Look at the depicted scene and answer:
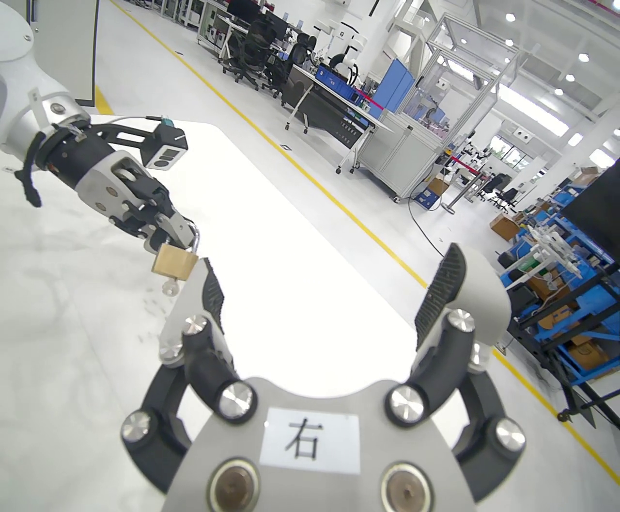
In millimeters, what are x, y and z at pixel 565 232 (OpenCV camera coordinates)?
(4320, -169, 3740)

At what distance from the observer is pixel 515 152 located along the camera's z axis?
5.30 metres

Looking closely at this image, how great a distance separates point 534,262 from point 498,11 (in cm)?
502.5

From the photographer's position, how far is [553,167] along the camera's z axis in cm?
496.3

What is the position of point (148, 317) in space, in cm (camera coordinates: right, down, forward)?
(-21.0, 9.4, 27.5)

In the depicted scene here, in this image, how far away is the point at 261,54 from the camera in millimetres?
4167

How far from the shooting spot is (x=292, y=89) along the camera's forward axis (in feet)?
12.82

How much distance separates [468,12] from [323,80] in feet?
15.34

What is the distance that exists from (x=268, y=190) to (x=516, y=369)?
2455mm

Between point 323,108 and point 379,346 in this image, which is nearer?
point 379,346

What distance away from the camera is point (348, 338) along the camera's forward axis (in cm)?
39.2

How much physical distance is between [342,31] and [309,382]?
5062mm

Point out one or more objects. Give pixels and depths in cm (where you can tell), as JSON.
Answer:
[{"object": "padlock", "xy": [175, 262], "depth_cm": 25.1}, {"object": "apparently seated key", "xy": [168, 286]}]

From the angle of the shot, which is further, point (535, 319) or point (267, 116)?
point (267, 116)

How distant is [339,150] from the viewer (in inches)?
147.57

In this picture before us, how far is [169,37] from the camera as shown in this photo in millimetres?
3999

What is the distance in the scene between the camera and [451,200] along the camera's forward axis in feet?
15.89

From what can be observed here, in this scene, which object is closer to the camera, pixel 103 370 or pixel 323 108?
pixel 103 370
